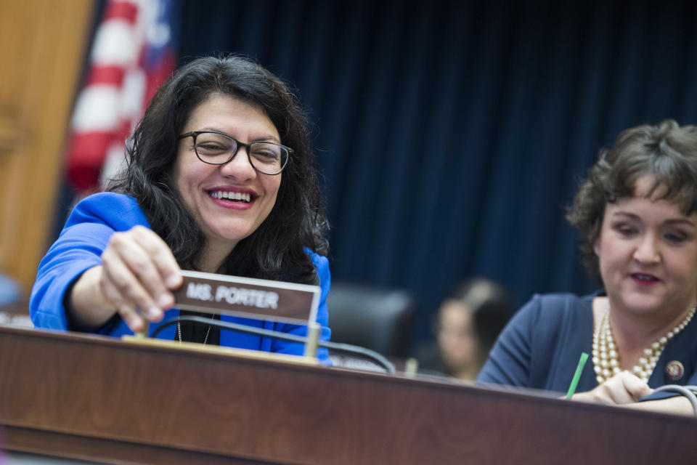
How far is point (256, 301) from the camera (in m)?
2.572
